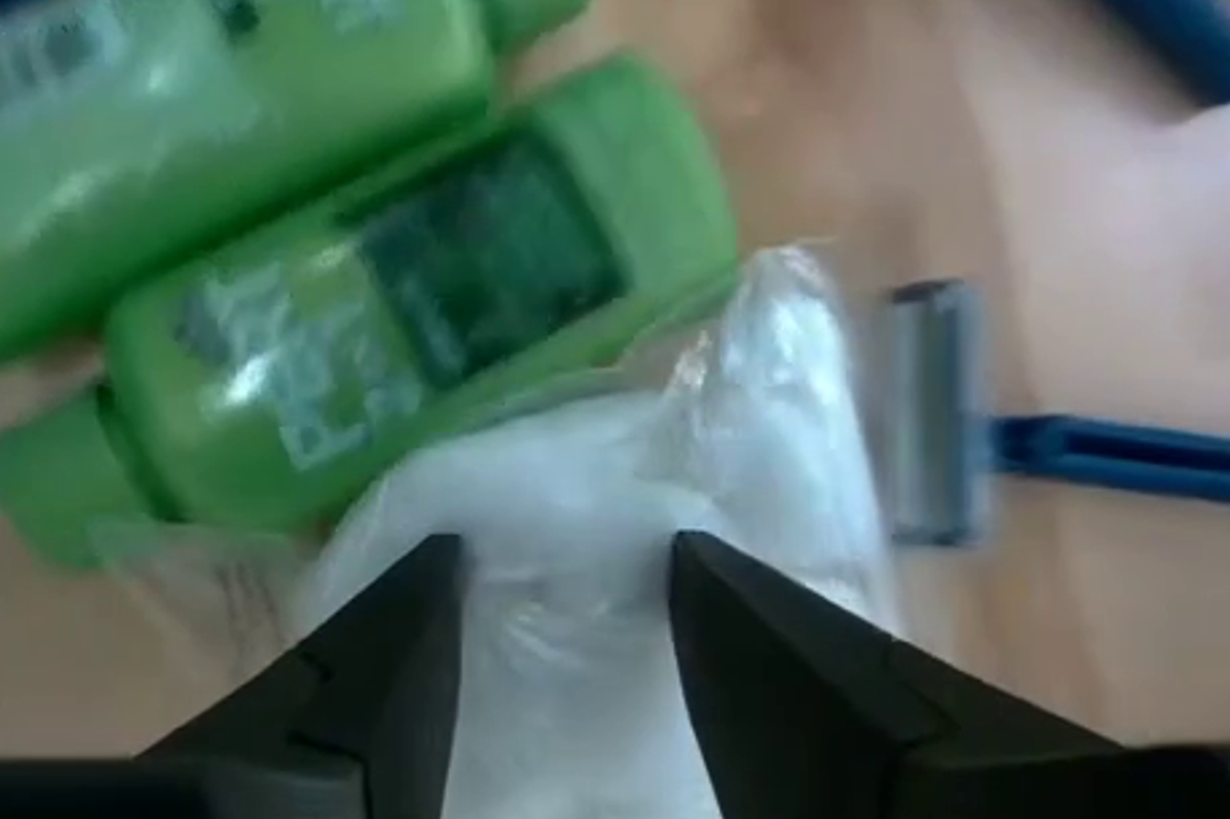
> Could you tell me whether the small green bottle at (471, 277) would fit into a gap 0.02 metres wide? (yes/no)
No.
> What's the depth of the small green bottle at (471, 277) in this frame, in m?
Roughly 0.109 metres.
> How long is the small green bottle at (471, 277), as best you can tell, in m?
I'd put the small green bottle at (471, 277) at 0.100 metres.
